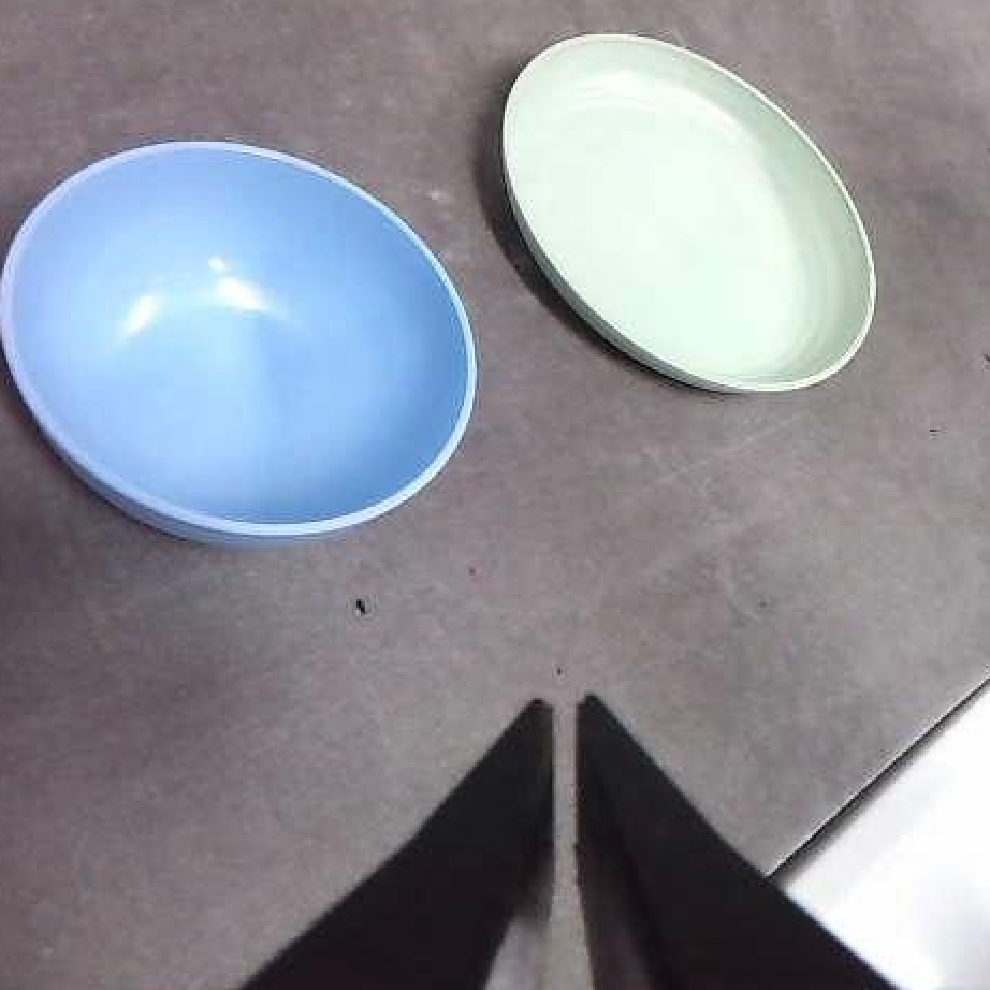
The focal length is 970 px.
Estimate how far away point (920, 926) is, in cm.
37.2
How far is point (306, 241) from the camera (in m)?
0.344
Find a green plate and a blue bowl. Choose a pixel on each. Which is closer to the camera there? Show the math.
Green plate: pixel (677, 207), depth ≈ 48.3 cm
Blue bowl: pixel (239, 346), depth ≈ 34.0 cm
Depths: 34.0 < 48.3
Closer to the camera: blue bowl
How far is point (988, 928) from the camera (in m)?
0.386
